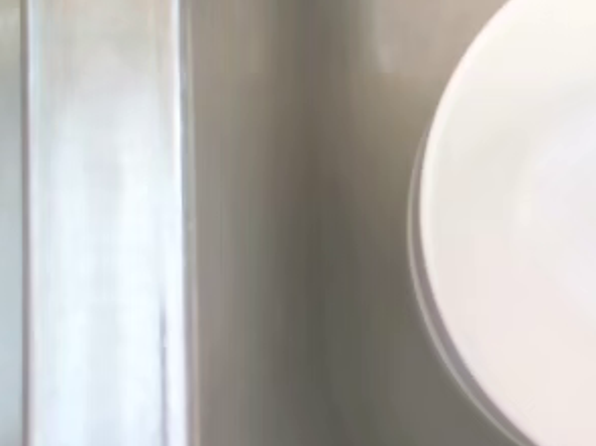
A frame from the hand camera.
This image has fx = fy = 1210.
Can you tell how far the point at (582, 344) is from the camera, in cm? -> Roughly 30 cm from the viewpoint.
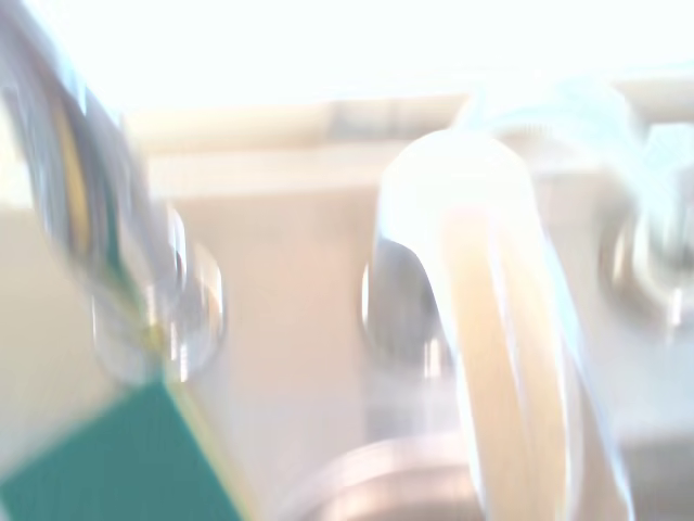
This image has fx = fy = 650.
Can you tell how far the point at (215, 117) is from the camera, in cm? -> Roughly 45 cm from the viewpoint.
